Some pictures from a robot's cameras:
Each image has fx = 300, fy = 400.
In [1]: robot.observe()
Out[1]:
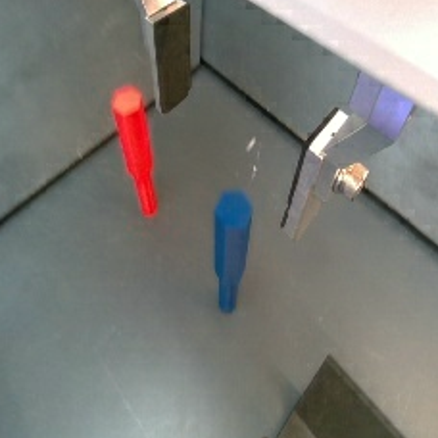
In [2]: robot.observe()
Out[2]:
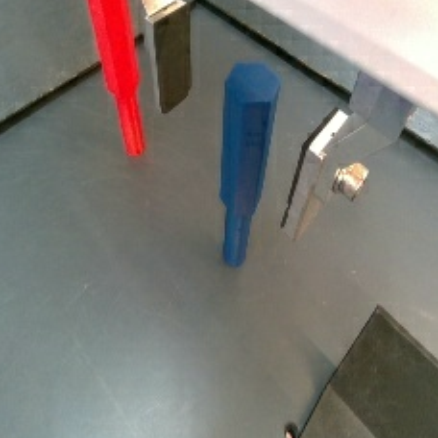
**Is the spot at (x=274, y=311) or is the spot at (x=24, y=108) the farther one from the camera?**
The spot at (x=24, y=108).

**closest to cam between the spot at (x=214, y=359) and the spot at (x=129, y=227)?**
The spot at (x=214, y=359).

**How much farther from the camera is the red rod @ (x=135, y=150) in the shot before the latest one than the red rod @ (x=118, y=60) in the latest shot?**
2.1 in.

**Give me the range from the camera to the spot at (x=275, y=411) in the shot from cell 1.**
8.7 in.

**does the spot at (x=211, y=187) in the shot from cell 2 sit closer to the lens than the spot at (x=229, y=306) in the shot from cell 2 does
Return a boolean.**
False

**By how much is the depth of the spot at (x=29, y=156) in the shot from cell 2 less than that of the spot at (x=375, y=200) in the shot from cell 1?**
3.0 in.

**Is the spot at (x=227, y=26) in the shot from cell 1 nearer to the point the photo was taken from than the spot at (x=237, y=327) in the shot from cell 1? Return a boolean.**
False

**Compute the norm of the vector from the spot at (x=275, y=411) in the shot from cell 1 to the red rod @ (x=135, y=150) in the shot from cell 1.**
7.1 in.

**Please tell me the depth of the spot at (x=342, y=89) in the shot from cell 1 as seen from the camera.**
12.4 in.

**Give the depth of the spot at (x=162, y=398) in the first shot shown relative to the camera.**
8.7 in.

